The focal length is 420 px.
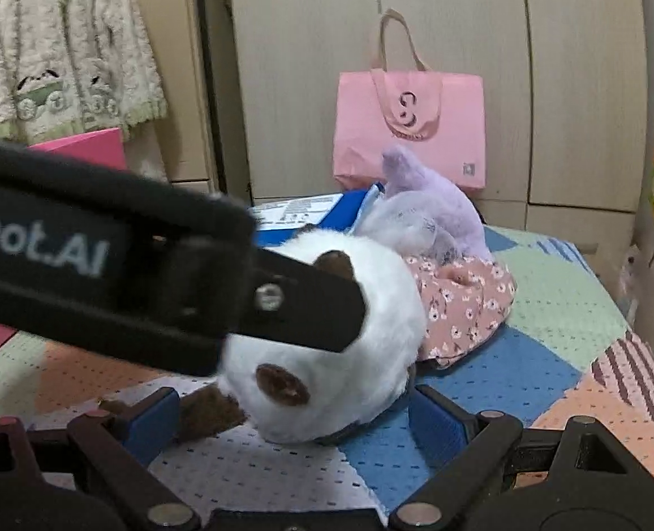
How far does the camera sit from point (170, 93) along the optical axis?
111.1 cm

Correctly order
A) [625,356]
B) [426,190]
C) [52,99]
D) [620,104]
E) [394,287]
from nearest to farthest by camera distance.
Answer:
[394,287] < [625,356] < [426,190] < [52,99] < [620,104]

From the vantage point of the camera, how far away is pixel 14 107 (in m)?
0.685

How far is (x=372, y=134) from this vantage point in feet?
2.813

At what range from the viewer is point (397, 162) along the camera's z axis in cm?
24.2

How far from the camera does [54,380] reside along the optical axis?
0.617 ft

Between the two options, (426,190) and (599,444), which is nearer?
(599,444)

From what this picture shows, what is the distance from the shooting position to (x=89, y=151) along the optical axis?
0.313 metres

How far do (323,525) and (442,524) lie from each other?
0.058ft

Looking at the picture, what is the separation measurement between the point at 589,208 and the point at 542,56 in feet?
1.323

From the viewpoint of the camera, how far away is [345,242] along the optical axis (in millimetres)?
147

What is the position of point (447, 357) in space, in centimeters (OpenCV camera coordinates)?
(5.2, 3.9, 17.4)

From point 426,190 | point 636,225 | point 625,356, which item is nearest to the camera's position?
point 625,356

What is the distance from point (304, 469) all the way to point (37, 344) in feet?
0.644

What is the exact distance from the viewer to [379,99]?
85.7 cm

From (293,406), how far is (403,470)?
48 millimetres

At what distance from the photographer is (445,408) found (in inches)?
4.38

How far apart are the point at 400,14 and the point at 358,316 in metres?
0.963

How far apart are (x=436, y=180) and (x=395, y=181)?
0.088 feet

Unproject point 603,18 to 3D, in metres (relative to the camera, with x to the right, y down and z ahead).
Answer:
(0.695, -0.622, 0.740)

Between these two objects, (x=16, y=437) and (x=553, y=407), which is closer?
(x=16, y=437)

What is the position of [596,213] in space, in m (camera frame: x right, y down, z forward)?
(0.717, -0.151, 0.949)
